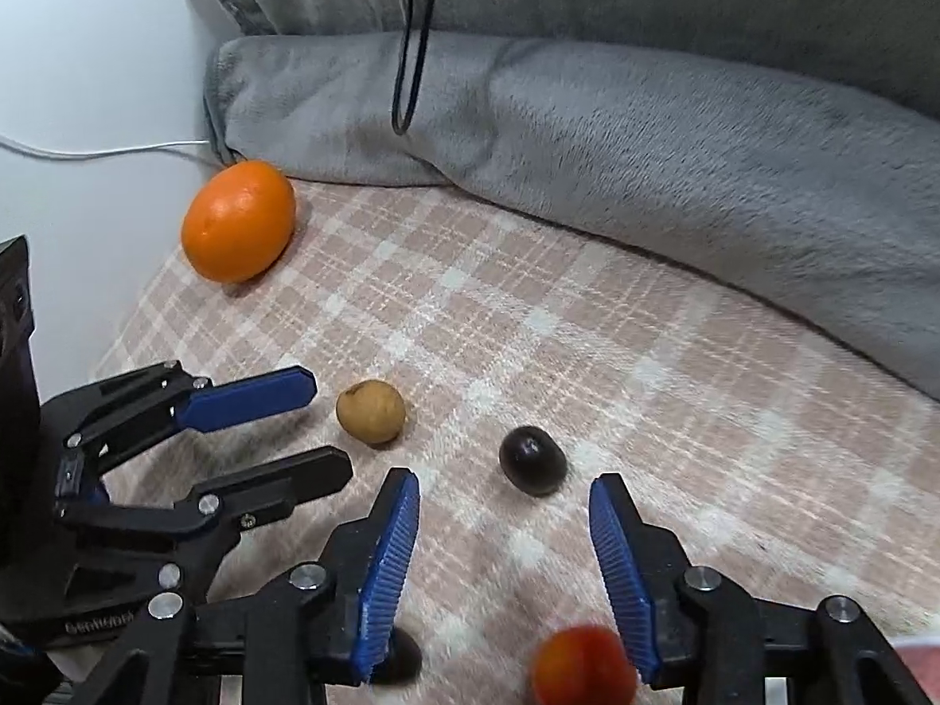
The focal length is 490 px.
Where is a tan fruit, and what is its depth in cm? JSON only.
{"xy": [371, 411], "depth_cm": 17.6}
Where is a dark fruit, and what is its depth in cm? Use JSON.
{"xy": [532, 460], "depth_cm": 15.1}
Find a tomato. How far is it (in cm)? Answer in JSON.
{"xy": [584, 674], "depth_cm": 11.0}
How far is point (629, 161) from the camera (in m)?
0.160
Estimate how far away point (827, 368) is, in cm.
14.9
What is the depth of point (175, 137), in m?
0.306
